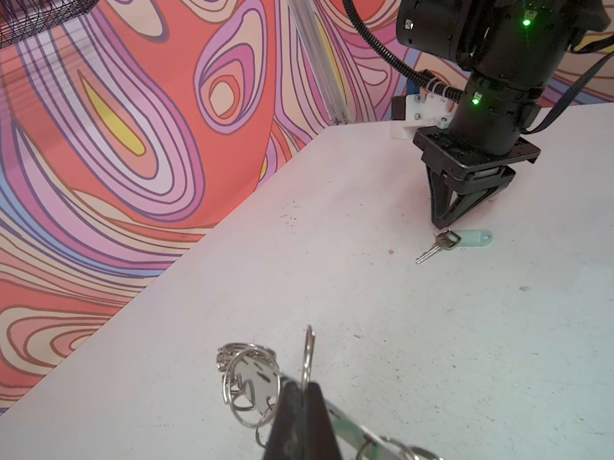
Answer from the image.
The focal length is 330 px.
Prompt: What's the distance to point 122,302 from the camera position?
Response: Looks like 616 mm.

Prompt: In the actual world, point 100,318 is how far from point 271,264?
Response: Somewhere around 354 mm.

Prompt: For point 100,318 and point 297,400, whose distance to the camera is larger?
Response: Point 100,318 is further away.

